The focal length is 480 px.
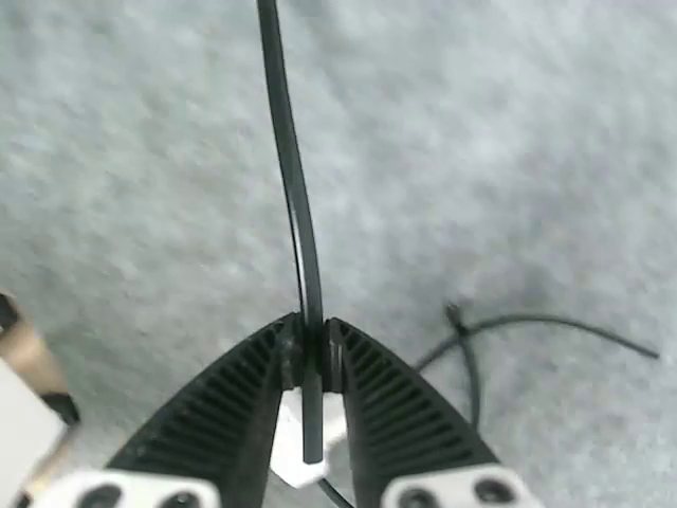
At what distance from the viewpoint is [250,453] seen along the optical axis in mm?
87

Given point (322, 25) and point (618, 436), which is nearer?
point (322, 25)

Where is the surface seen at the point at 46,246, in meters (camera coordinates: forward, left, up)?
(0.181, 0.114, 0.003)

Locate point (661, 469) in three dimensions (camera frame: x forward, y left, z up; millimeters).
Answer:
(267, -176, -121)

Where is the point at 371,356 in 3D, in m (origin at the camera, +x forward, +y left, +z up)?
(0.111, -0.005, -0.024)

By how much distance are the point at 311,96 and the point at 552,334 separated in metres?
0.151

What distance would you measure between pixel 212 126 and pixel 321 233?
5.6 cm

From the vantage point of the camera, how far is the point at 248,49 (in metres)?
0.160

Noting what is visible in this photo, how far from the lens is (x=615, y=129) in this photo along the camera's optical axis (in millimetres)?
184

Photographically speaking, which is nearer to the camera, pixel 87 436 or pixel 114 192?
pixel 114 192

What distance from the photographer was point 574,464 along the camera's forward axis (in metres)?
0.257

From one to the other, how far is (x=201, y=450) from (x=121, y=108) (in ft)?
0.419

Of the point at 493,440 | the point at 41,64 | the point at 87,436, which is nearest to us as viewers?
the point at 41,64

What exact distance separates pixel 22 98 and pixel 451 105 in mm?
147

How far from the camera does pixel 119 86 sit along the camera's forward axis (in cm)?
16.1

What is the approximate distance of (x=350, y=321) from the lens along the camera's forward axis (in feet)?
0.680

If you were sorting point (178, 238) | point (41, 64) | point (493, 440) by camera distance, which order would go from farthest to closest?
point (493, 440) → point (178, 238) → point (41, 64)

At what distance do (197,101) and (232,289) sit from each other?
7.4 cm

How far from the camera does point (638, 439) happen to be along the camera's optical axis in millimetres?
255

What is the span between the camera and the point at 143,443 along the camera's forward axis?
0.269ft

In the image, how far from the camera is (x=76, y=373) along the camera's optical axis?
204mm

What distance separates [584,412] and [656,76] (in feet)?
0.524

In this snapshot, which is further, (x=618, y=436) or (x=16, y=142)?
(x=618, y=436)
